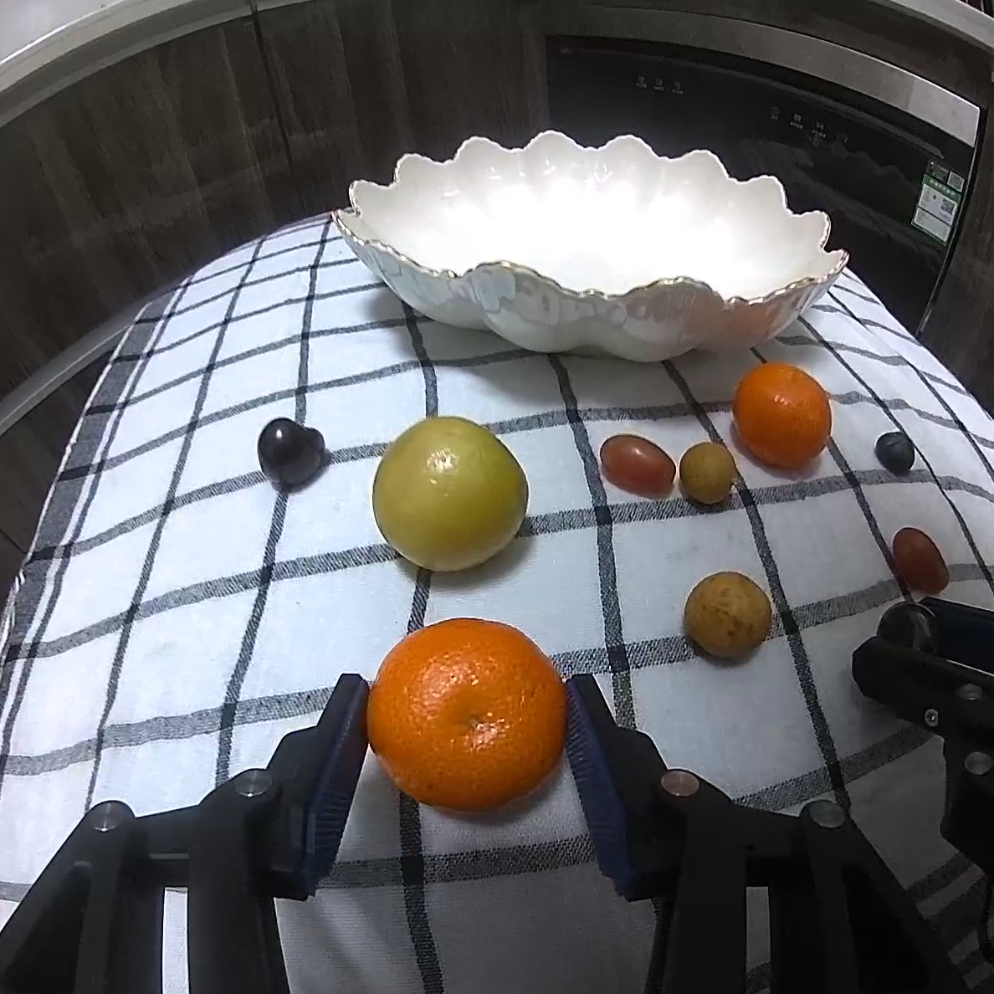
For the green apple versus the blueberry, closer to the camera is the green apple.
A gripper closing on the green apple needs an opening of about 4.5 centimetres.
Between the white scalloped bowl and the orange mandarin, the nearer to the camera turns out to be the orange mandarin.
